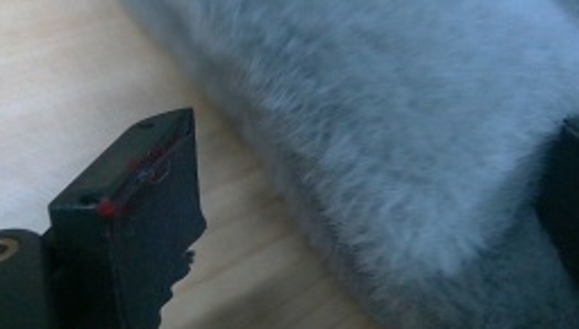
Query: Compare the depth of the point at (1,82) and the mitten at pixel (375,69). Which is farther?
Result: The point at (1,82).
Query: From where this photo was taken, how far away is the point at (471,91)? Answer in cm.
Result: Roughly 8.7 cm.
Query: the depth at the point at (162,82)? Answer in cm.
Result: Roughly 13.5 cm.
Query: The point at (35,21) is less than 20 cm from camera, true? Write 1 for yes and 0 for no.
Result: 1
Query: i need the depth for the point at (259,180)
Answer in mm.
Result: Roughly 130 mm.
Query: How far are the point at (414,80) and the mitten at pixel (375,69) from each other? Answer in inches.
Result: Roughly 0.3 in.
